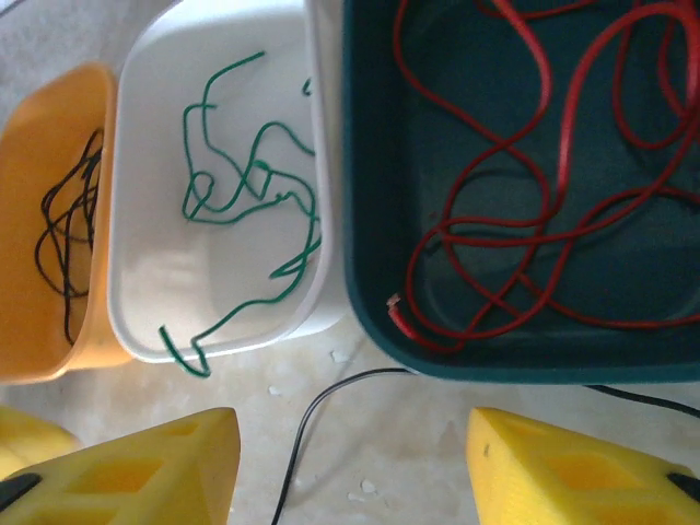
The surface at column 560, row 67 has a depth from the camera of 9 inches.
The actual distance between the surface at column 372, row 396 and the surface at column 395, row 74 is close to 7 inches.
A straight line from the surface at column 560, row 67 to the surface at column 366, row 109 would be 4 inches long.
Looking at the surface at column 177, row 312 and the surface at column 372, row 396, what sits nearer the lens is the surface at column 372, row 396.
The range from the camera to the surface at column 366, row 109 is 9 inches.
